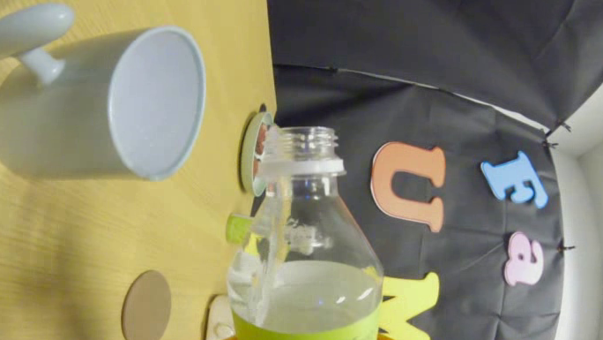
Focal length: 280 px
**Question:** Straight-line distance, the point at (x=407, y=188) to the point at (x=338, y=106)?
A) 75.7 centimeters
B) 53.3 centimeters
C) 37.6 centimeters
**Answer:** C

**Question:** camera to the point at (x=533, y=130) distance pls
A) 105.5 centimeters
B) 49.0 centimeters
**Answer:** A

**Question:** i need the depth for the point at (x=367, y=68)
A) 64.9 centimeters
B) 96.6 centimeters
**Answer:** B

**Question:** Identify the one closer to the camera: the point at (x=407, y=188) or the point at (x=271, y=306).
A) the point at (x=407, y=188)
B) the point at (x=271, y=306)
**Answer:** B

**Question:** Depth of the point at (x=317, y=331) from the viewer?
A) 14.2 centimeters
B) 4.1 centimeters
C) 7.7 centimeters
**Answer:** C

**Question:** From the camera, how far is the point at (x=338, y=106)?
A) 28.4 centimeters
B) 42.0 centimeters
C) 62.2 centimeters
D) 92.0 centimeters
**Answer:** D

